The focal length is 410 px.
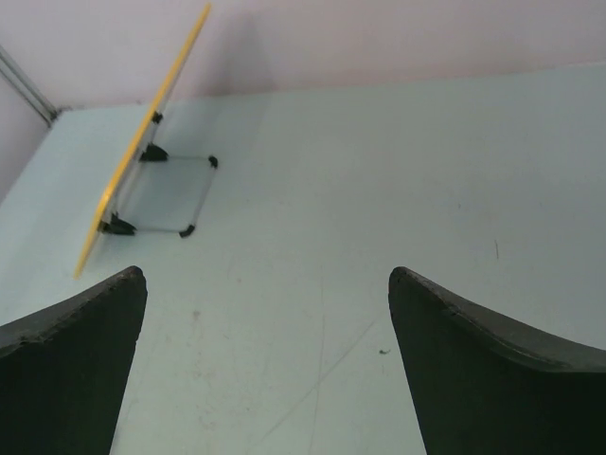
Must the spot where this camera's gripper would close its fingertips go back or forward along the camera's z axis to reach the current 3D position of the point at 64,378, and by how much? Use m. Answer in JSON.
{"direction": "back", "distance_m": 0.062}

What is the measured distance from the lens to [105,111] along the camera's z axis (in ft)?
2.760

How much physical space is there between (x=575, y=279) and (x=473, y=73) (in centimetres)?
37.6

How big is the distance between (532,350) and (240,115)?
710mm

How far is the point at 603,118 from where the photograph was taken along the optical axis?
1.874 feet

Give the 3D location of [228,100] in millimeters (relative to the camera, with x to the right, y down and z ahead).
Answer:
(-142, -239, 761)

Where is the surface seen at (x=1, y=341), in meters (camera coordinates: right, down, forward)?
(-0.062, 0.023, 0.078)

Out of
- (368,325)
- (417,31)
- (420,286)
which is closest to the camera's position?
(420,286)

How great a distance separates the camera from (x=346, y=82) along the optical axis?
73.2cm

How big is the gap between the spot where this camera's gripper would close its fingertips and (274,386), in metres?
0.343

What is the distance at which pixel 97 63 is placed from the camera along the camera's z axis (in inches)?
30.70

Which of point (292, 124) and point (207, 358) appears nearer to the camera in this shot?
point (207, 358)

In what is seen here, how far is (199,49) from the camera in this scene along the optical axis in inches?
28.36

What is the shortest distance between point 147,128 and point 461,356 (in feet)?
1.366

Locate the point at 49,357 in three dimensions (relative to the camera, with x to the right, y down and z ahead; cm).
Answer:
(-5.3, 2.7, 8.1)

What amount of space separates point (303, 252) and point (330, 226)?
53 mm

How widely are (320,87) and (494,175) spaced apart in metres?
0.341

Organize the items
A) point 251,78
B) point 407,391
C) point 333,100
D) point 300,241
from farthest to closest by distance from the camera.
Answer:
point 251,78 > point 333,100 > point 300,241 > point 407,391

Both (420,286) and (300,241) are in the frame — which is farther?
(300,241)

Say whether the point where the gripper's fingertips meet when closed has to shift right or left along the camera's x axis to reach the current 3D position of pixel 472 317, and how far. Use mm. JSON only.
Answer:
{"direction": "right", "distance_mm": 53}

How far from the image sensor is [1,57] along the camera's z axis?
789 millimetres

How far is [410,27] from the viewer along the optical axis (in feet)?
2.074

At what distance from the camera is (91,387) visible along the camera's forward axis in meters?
0.100

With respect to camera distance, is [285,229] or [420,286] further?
[285,229]

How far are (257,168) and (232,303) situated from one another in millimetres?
230

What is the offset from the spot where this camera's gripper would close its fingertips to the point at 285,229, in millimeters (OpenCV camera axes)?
(-12, -15, 419)

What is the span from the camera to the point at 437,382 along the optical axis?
0.357 feet
